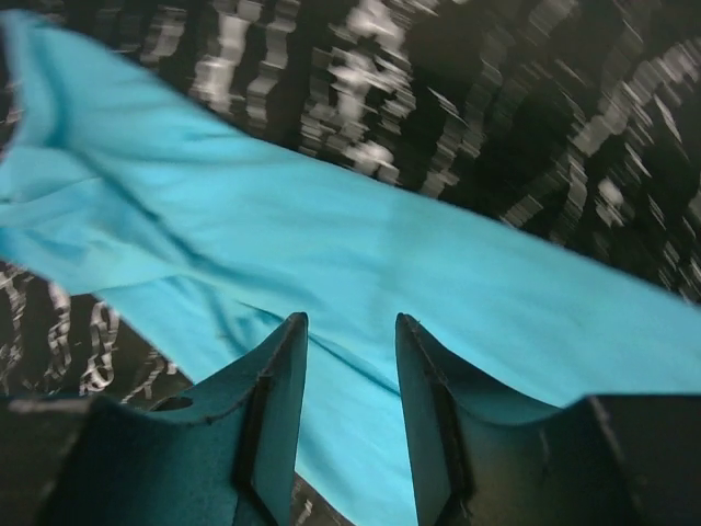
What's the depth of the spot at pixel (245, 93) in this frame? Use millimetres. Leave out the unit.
293
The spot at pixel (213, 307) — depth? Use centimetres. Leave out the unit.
30.2
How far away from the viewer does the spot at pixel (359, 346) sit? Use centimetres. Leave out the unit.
27.3
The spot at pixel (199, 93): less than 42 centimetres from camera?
yes
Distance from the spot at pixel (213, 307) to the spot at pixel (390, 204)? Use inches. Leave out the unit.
5.7
